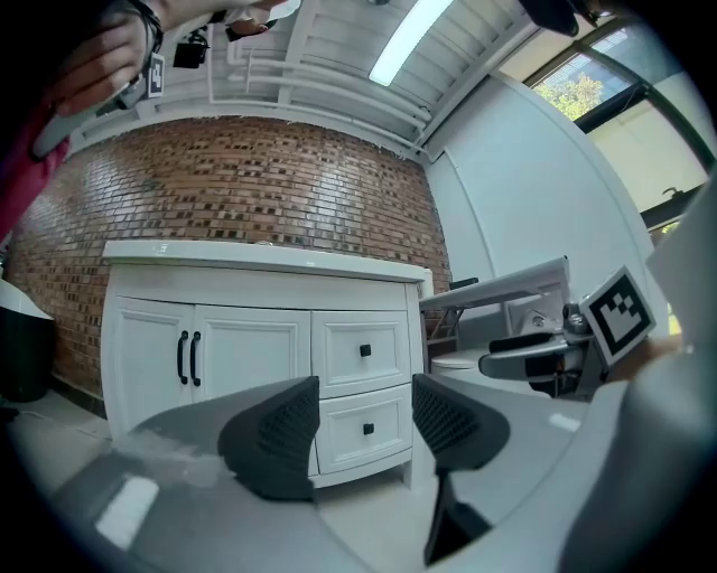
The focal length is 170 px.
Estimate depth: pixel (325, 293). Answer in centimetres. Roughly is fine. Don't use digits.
Forty-three centimetres
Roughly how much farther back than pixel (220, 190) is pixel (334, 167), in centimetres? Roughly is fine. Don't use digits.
Thirty-four centimetres
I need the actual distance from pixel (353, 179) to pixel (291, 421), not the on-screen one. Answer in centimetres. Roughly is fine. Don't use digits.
One hundred forty-one centimetres
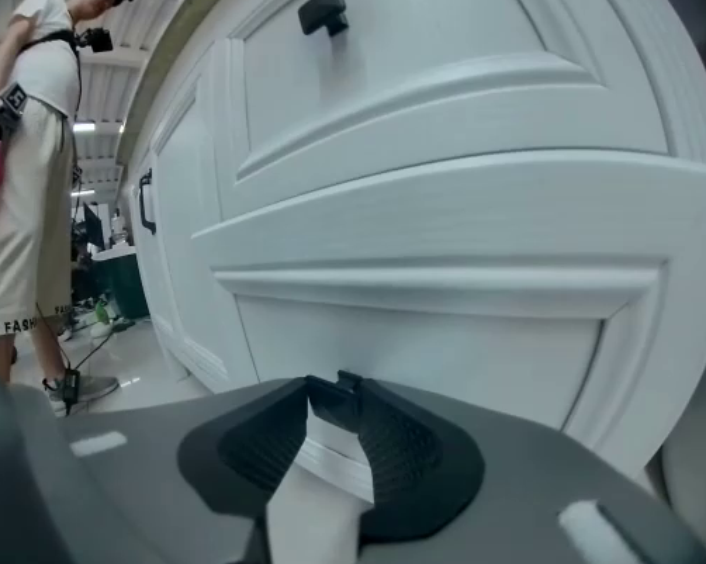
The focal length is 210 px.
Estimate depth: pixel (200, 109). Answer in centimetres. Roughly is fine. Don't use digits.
Fifteen centimetres
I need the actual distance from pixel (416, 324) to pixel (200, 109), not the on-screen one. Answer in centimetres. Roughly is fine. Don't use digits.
Twenty-eight centimetres
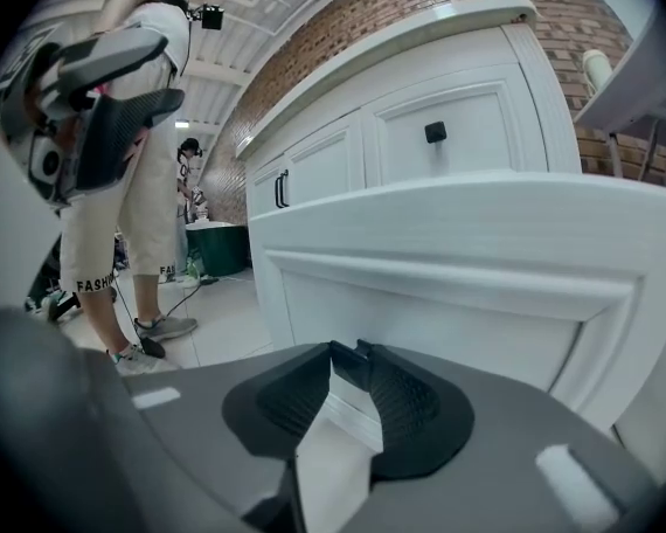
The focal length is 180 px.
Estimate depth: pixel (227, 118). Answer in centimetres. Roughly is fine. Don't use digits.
Two hundred thirty centimetres
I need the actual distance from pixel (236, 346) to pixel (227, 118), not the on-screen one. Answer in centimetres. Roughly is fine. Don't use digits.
Three hundred sixty-eight centimetres
